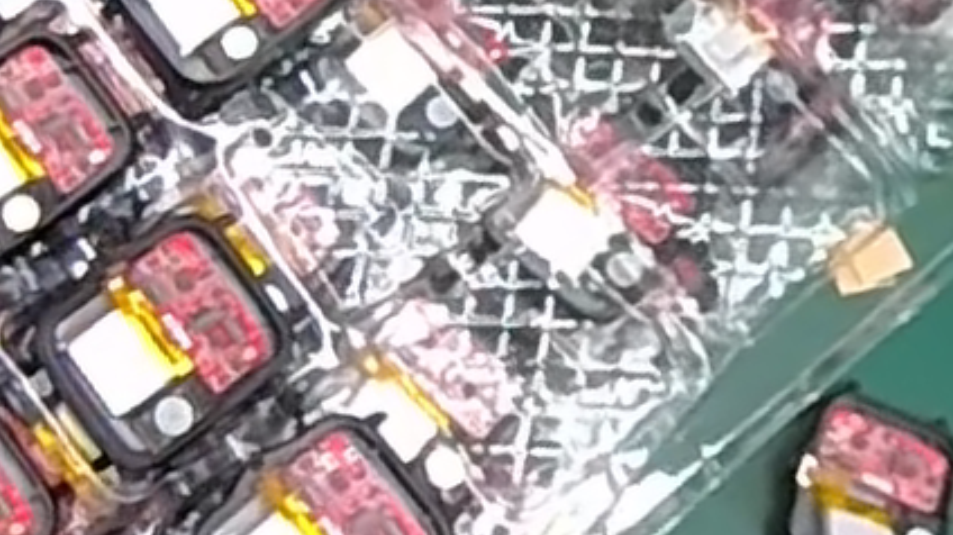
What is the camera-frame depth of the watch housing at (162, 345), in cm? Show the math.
Opposite edges: (75, 415), (252, 277)
Physical size across the view ≈ 4.4 cm
Size in the image = √((252 − 75)² + (415 − 277)²) = 224 px
Focal length ≈ 1470 px
Depth = focal length × physical size / size in the image = 1470 × 4.4 / 224 = 28.9 cm
